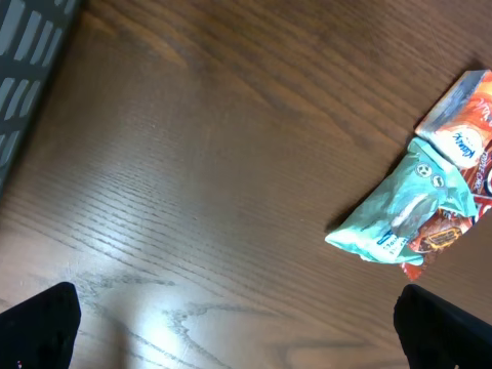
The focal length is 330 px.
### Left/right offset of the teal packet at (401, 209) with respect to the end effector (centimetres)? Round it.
Right: 14 centimetres.

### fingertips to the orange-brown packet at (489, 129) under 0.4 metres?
Yes.

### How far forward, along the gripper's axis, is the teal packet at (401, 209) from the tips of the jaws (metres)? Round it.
Around 0.17 metres.

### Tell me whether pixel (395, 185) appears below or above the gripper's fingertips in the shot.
Above.

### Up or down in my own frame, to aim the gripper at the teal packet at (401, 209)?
Down.

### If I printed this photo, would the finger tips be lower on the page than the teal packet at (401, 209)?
Yes.

